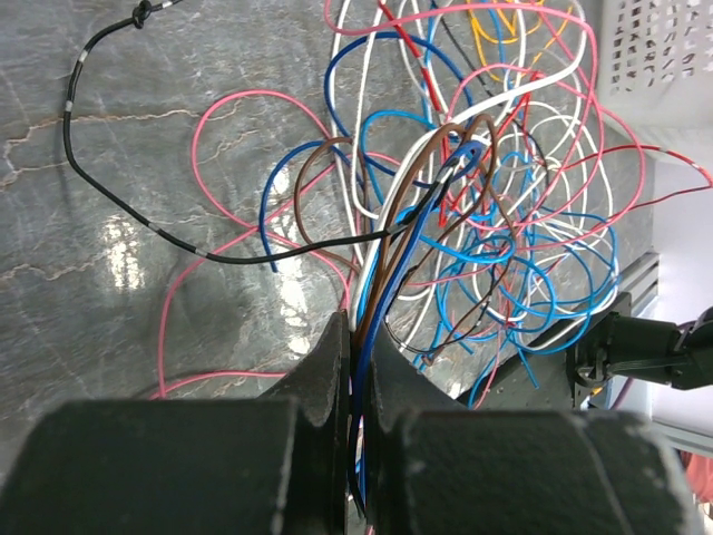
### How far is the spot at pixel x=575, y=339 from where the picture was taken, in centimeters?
approximately 38.4 centimeters

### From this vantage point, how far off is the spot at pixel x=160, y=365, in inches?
approximately 5.3 inches

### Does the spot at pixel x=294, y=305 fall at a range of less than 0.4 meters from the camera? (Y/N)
Y

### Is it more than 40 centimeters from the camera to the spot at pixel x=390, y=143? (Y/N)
N

